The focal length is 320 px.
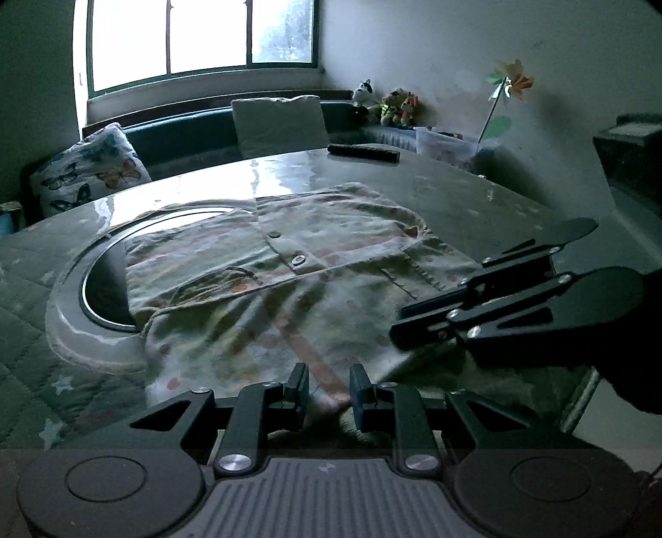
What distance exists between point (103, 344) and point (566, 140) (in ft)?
5.877

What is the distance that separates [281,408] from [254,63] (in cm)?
304.0

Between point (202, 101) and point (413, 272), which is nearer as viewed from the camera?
point (413, 272)

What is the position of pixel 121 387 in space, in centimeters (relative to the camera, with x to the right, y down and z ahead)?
(-14.2, 7.7, 17.1)

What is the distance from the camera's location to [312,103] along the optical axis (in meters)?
1.899

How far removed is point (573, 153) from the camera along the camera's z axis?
115.4 centimetres

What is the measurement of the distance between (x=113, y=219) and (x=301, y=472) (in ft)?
1.641

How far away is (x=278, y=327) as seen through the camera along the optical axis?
0.207m

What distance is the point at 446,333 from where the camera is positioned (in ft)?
0.540

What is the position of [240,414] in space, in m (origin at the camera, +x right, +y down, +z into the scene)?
(-0.025, 0.040, 0.079)

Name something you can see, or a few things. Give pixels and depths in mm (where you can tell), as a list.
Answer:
- shirt (283, 267): 289 mm
- remote (363, 153): 691 mm
- window (197, 30)
- table (476, 206): 466 mm
- round ring (69, 301)
- butterfly pillow (90, 172): 1222 mm

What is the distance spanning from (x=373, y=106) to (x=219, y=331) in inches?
90.90

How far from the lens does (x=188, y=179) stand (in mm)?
554

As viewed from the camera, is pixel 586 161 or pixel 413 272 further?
pixel 586 161

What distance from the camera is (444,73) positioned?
5.405 ft

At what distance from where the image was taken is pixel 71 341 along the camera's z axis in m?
0.202

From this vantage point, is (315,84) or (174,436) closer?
(174,436)

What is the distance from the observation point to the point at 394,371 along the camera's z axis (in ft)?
0.580
